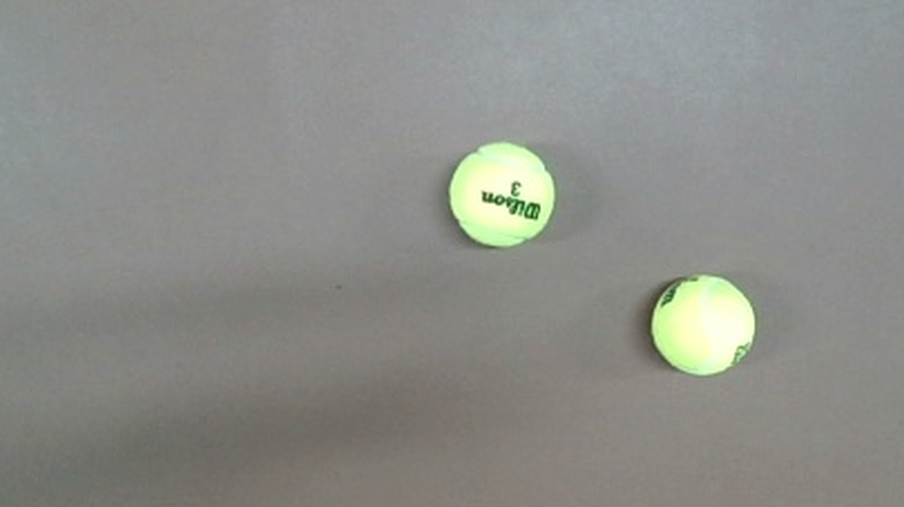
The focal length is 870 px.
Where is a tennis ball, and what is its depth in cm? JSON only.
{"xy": [704, 318], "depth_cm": 57.0}
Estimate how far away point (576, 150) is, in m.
0.609
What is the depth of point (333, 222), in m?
0.612
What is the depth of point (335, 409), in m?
0.630
